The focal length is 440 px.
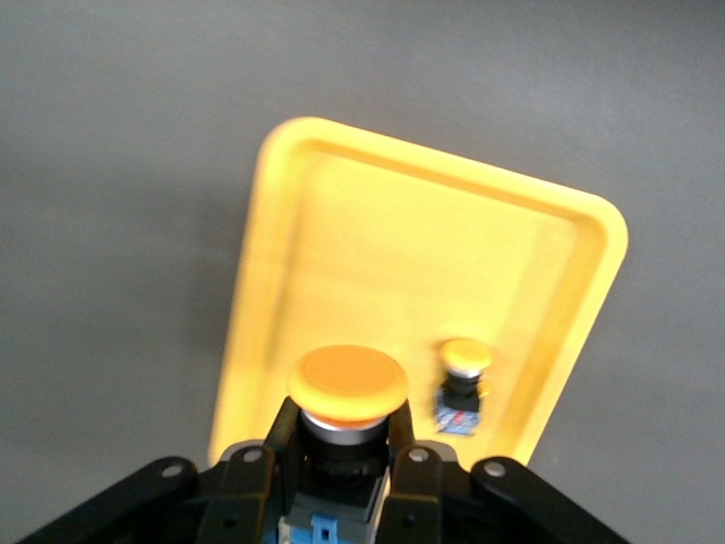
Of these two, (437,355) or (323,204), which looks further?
(437,355)

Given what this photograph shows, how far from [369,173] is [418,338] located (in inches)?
5.60

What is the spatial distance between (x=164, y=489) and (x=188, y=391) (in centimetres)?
33.3

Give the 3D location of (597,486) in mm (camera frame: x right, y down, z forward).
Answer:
(216, 198, 404)

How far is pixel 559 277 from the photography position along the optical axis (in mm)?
346

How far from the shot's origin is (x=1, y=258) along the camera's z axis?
1.259 feet

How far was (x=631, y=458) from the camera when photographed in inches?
15.43

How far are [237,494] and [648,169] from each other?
1.135ft

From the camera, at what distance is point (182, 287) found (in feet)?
1.239

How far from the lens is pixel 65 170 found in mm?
355

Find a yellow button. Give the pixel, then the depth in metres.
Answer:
(349, 383), 0.146 metres

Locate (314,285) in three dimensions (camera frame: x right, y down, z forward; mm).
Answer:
(-43, 9, 365)

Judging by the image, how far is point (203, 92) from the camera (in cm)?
32.8

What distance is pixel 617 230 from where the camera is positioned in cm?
30.5

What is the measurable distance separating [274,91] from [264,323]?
0.185 m

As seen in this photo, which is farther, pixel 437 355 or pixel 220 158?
pixel 437 355

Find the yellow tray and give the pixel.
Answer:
(340,215)

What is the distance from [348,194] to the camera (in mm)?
340

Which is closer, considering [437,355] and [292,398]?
[292,398]
